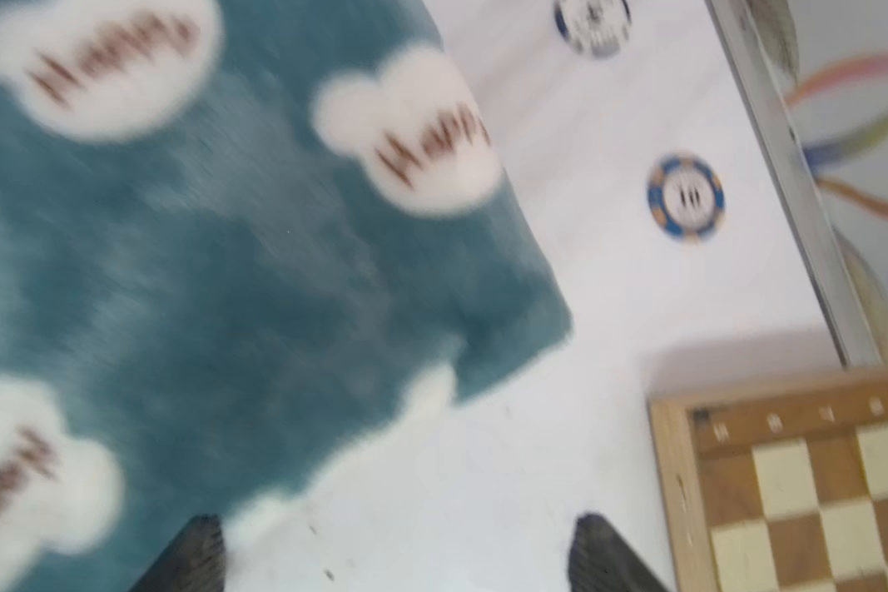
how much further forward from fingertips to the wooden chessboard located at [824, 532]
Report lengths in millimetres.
93 millimetres
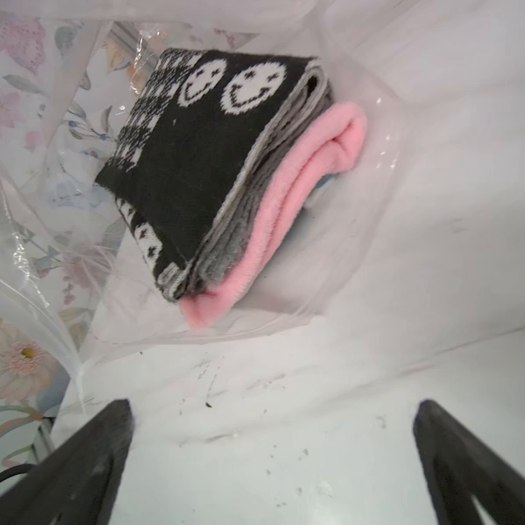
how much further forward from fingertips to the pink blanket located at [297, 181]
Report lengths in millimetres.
189 millimetres
